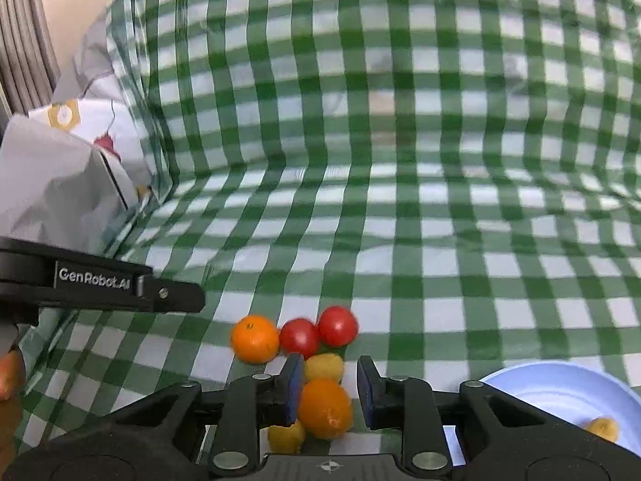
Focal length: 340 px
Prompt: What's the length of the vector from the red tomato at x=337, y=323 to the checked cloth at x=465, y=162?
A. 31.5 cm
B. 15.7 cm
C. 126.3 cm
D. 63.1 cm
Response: A

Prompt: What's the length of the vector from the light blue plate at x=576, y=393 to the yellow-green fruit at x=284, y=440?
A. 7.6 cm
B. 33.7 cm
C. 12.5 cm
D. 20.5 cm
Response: D

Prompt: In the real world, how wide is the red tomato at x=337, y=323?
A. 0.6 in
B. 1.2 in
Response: B

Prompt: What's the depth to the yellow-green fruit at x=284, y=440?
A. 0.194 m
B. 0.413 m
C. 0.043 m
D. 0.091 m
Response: A

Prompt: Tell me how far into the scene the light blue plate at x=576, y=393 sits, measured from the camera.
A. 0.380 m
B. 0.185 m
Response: B

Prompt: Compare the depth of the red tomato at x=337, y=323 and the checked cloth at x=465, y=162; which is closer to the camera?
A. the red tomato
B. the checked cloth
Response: A

